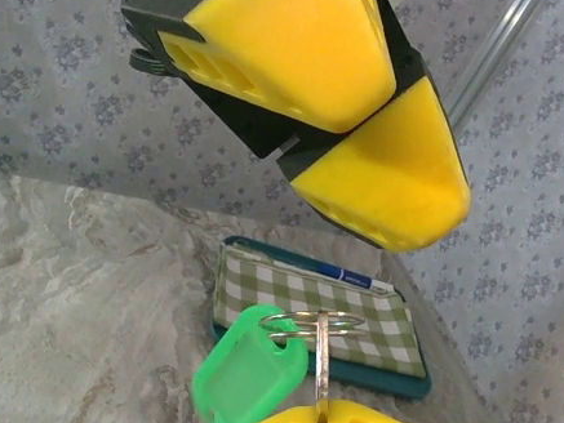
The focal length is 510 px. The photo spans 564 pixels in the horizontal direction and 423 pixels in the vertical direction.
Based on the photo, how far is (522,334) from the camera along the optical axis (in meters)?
0.68

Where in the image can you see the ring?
(312,323)

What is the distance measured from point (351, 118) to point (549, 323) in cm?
66.6

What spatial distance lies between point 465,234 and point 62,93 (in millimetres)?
633

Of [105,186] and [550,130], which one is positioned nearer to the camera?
[550,130]

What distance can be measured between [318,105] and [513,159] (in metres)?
0.74

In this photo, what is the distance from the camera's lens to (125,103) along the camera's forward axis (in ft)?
2.38

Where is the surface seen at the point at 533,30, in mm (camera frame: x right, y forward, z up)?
(388, 763, 279)

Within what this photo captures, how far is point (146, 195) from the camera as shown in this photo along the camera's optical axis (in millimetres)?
825

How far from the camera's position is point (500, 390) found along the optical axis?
0.69 meters

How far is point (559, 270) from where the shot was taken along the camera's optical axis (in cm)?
64.8

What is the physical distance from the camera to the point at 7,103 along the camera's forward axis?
68.8 cm

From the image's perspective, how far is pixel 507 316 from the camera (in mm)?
705

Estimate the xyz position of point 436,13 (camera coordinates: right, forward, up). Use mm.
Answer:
(234, 759, 298)

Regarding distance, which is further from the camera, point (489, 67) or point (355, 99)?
point (489, 67)

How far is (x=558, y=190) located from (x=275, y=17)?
0.69 m

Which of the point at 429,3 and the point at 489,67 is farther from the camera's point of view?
the point at 489,67

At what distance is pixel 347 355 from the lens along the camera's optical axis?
0.64m
